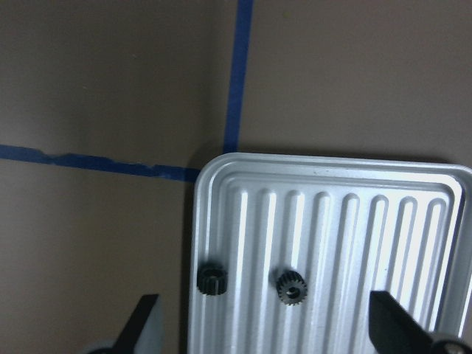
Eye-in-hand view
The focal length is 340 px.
1. Say how far the tool tip is from the small black bearing gear at 290,284.
A) 9 cm
B) 18 cm
A
